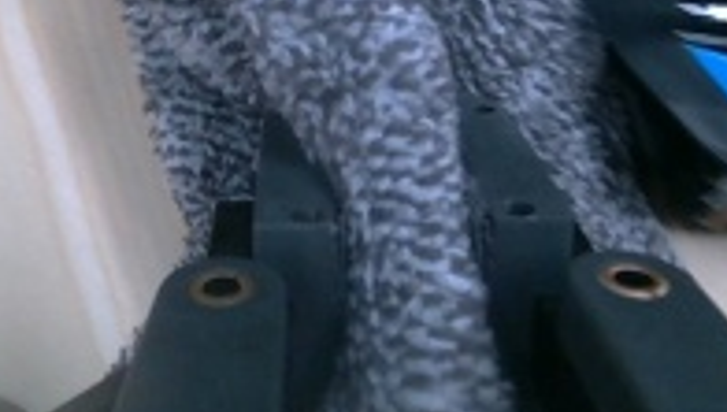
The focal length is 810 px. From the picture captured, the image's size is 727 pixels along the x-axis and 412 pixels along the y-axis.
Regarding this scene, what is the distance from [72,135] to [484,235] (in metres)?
0.078

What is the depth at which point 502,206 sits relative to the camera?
0.261 feet

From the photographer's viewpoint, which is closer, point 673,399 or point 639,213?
point 673,399

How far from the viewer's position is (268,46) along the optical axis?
0.282 ft

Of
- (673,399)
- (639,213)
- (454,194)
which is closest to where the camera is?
(673,399)

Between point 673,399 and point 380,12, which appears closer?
point 673,399

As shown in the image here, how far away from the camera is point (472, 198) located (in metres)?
0.082

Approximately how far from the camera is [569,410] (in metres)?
0.074

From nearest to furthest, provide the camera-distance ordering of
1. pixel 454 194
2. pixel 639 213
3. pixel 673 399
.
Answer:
pixel 673 399
pixel 454 194
pixel 639 213

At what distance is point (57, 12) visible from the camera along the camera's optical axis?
0.134 metres

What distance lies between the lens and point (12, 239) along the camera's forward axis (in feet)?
0.402

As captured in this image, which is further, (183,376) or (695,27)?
(695,27)

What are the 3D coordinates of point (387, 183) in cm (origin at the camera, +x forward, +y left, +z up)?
(8.0, -0.2, 0.2)

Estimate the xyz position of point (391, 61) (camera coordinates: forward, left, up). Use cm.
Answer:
(8.2, -0.3, 1.5)

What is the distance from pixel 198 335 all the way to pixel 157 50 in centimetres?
5.3

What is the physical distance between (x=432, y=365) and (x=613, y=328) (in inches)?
0.70

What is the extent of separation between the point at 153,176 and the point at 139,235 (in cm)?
1.0

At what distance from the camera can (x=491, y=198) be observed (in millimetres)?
80

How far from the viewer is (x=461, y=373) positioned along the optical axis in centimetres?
7.8

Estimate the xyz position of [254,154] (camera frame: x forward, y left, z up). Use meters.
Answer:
(0.100, 0.014, 0.007)

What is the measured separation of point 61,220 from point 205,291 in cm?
6.2

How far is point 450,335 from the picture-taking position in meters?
0.078
